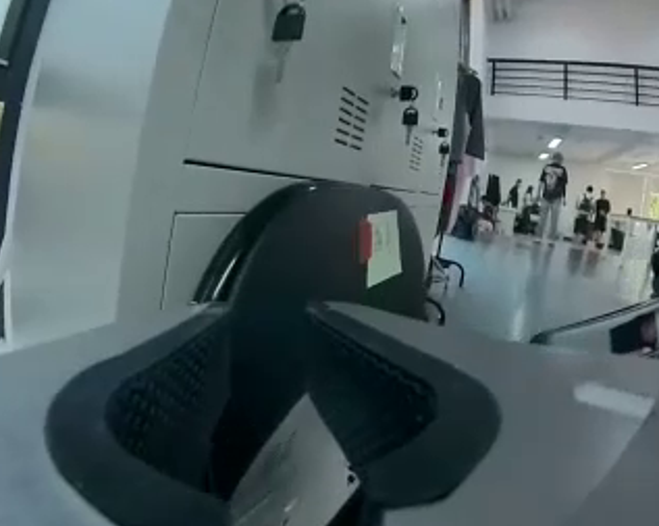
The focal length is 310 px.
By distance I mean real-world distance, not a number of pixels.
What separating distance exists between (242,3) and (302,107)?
0.318ft

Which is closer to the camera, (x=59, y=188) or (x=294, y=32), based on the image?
(x=294, y=32)

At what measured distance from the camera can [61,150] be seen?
0.190 meters

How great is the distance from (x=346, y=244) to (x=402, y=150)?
0.257 meters

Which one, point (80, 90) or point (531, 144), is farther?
point (531, 144)

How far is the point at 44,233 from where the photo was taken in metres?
0.220

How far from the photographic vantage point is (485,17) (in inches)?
200.12

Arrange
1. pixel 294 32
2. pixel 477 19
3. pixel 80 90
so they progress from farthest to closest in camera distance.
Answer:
1. pixel 477 19
2. pixel 80 90
3. pixel 294 32

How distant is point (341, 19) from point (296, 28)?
0.133 meters

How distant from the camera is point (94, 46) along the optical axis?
0.152m

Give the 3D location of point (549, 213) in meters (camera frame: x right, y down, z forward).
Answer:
(4.518, -0.709, 6.057)

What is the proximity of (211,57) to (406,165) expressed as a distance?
1.387 feet

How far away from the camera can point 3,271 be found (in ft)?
1.127

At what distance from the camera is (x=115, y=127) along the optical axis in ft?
0.436

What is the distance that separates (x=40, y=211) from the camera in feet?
0.756

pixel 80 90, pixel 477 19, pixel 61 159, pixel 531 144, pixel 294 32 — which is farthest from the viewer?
pixel 531 144

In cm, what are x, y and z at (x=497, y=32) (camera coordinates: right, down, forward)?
(400.0, -459.9, 541.2)

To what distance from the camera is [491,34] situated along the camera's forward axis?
5497 millimetres

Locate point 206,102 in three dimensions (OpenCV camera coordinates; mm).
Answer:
(-67, -86, 147)

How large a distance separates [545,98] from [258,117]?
7557 mm

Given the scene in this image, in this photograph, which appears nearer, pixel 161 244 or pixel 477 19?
pixel 161 244

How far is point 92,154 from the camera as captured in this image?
15.1 cm

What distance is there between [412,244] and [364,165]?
0.133m
